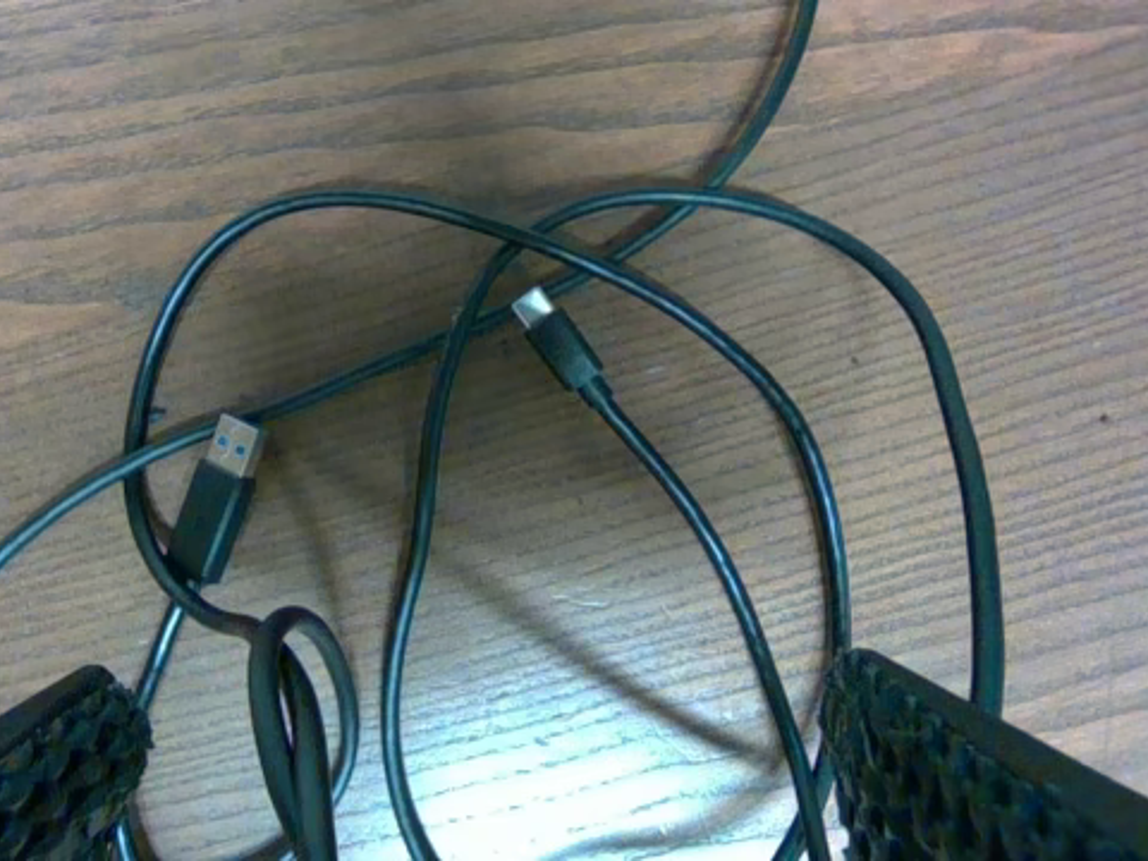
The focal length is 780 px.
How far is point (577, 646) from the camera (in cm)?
19.0
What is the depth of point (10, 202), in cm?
20.1
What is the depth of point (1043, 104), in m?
0.21
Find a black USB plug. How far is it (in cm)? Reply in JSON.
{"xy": [221, 489], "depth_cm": 18.1}
